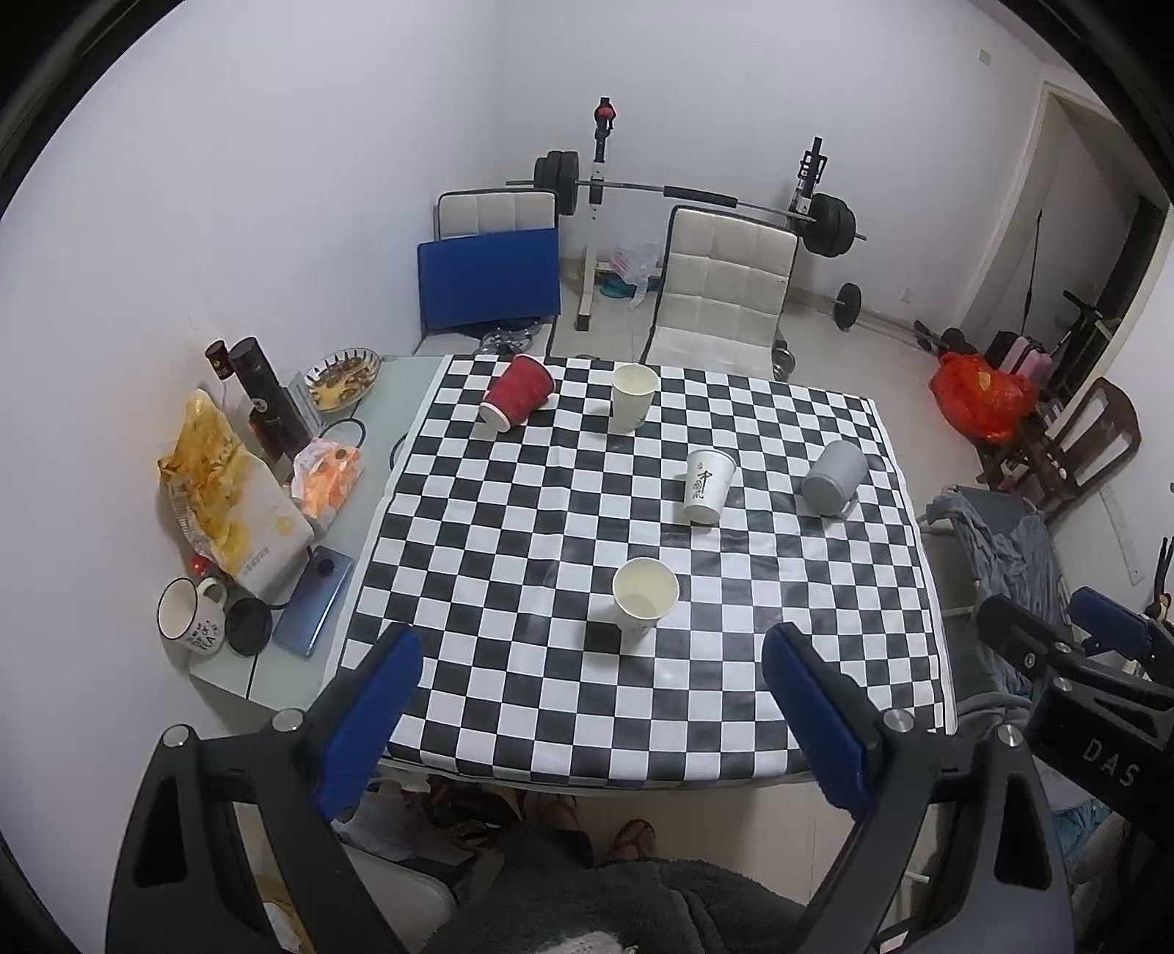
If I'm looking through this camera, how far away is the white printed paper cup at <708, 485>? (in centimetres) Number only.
62.1
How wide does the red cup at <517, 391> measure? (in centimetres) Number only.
8.1
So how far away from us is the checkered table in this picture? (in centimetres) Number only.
60.7
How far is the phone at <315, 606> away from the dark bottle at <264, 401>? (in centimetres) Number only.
31.3
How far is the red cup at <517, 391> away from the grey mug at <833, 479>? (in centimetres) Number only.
51.1
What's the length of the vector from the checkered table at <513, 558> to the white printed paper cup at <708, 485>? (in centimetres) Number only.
28.8
